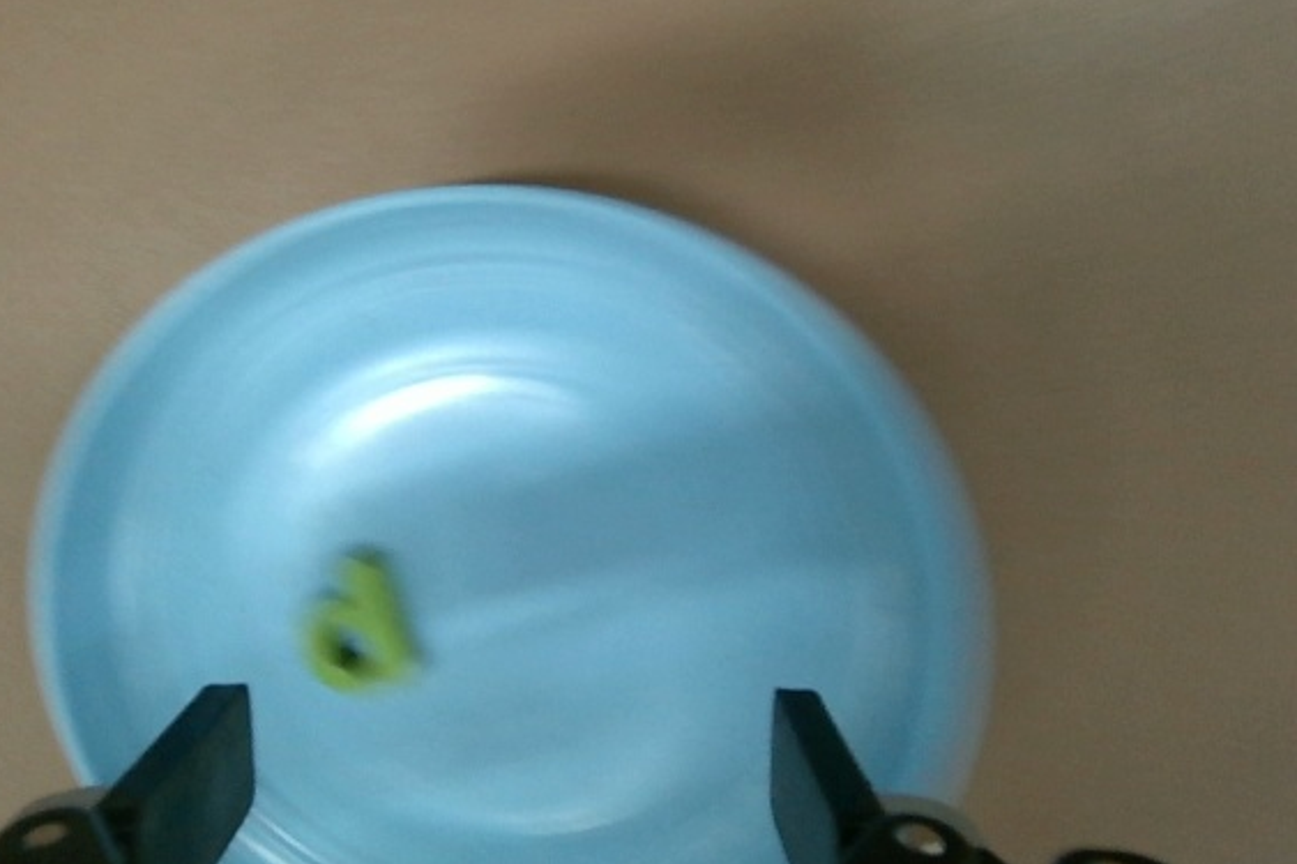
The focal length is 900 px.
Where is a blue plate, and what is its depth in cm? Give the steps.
Pixel: (655, 501)
Edges: (33, 565), (980, 565)
Size in pixels = 980 - 33 = 947 px
Physical size ~ 21.2 cm
Distance from the camera = focal length * physical size / size in pixels = 900 * 21.2 / 947 = 20.1 cm
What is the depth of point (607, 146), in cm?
19.2
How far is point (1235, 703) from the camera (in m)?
0.21
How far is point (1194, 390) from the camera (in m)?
0.20
